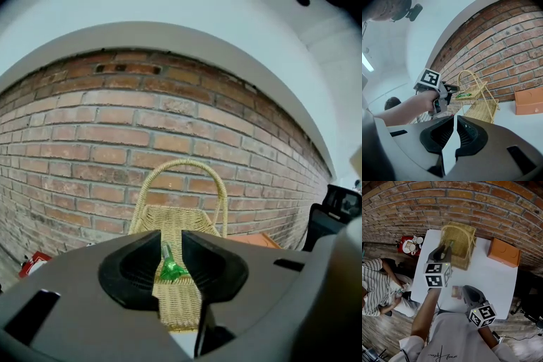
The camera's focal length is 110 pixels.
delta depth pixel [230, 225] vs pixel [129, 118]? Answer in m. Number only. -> 0.160
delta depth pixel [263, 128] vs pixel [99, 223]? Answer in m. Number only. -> 0.076
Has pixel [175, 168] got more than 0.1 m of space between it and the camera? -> Yes.
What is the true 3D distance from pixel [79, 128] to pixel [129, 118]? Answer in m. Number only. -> 0.164
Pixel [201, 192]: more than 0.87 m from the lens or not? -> No.
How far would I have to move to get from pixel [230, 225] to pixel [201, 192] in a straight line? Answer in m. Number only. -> 0.214
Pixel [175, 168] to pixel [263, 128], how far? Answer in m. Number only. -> 0.412
